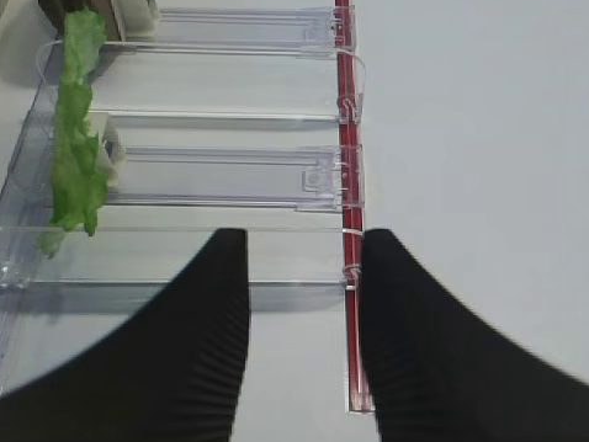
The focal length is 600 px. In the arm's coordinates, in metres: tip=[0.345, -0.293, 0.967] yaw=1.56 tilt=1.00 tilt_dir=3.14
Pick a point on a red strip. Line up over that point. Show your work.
Red strip: at (343, 105)
Going straight down, the gripper lands at: (308, 423)
Gap right in the image ≈ 0.021 m
Gap up in the image ≈ 0.179 m
Image right, in the arm's axes = (cos(yaw), sin(yaw)) = (cos(1.56), sin(1.56)) = (0.011, 1.000)
Image up, in the arm's axes = (-sin(yaw), cos(yaw)) = (-1.000, 0.011)
Move = gap right × image right + gap up × image up = 0.021 × (0.011, 1.000) + 0.179 × (-1.000, 0.011) = (-0.179, 0.023) m
New position = tip + move = (0.345, -0.293) + (-0.179, 0.023) = (0.166, -0.270) m
Length of the move = √((-0.179)² + 0.023²) = 0.180 m
Already lined up (within 0.02 m)? 0.180 ≥ 0.02, so no
